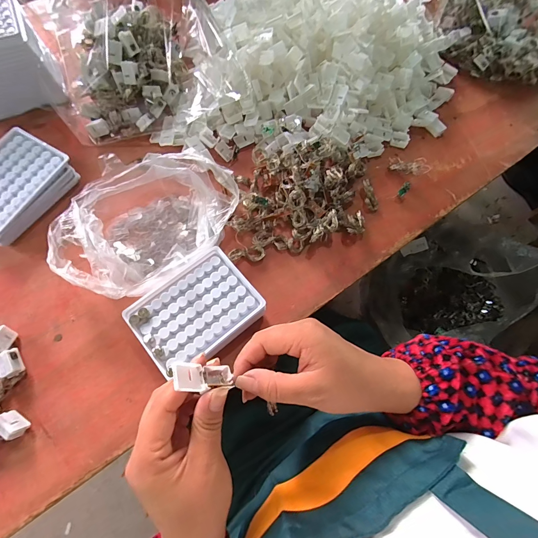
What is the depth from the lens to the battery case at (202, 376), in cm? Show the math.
Edges: (172, 377), (233, 381)
Real span across the view ≈ 4.6 cm
Span in pixels = √((233 − 172)² + (381 − 377)²) = 61 px
Focal length ≈ 300 px
Depth = focal length × real span / span in pixels = 300 × 4.6 / 61 = 22.6 cm
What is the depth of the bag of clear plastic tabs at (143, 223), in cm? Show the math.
Edges: (50, 223), (225, 223)
Real span across the view ≈ 21.3 cm
Span in pixels = 225 − 50 = 175 px
Depth = focal length × real span / span in pixels = 300 × 21.3 / 175 = 36.5 cm
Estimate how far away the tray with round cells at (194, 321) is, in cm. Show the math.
Edges: (144, 349), (246, 278)
Real span across the view ≈ 14.2 cm
Span in pixels = √((246 − 144)² + (349 − 278)²) = 124 px
Depth = focal length × real span / span in pixels = 300 × 14.2 / 124 = 34.4 cm
